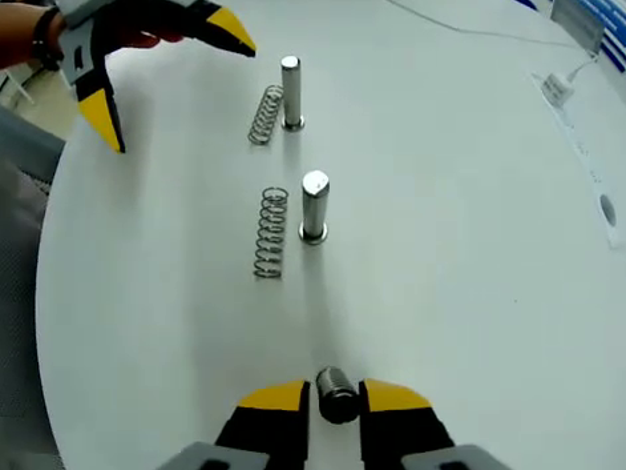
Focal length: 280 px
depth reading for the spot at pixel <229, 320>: 15 cm
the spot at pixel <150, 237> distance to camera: 16 cm
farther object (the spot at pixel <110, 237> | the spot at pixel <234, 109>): the spot at pixel <234, 109>
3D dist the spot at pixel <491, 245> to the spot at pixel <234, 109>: 22 cm
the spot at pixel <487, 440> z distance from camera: 12 cm
